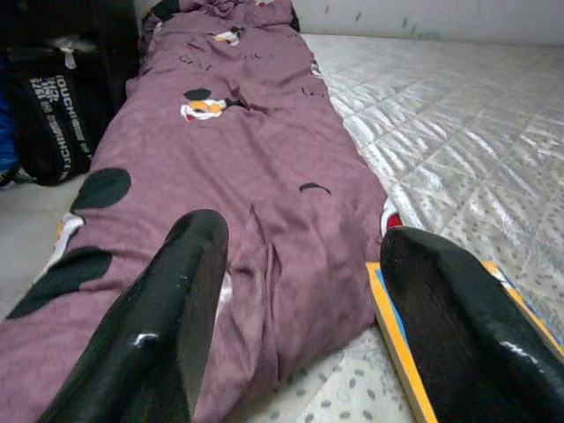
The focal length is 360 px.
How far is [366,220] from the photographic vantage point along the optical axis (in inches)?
16.50

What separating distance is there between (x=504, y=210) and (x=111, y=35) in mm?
1077

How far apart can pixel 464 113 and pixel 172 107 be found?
0.62 metres

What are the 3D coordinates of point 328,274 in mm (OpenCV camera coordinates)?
(36, 50, 279)

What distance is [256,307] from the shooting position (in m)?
0.24

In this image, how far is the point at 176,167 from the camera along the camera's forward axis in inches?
19.96

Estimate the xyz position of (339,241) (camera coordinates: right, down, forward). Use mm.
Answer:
(48, 27, 302)

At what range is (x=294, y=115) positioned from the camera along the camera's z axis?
0.65 meters

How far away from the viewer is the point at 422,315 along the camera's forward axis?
79mm

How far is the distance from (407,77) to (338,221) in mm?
806

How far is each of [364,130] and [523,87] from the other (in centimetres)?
60.9

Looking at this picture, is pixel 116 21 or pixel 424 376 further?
pixel 116 21

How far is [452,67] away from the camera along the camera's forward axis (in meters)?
1.09

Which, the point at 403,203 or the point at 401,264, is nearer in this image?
the point at 401,264

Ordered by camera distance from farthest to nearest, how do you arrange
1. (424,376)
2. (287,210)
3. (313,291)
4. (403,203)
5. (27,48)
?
(27,48), (403,203), (287,210), (313,291), (424,376)

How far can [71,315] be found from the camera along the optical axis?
0.30 meters

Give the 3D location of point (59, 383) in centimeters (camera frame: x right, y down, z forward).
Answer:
(-14.9, 11.6, 24.0)

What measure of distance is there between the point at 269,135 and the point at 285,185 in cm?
15.6

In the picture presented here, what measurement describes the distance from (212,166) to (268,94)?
265mm

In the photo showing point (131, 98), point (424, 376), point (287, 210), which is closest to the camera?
point (424, 376)

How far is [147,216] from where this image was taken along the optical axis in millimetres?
414

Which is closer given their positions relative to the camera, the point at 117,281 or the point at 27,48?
the point at 117,281

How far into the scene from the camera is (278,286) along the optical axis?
260 mm
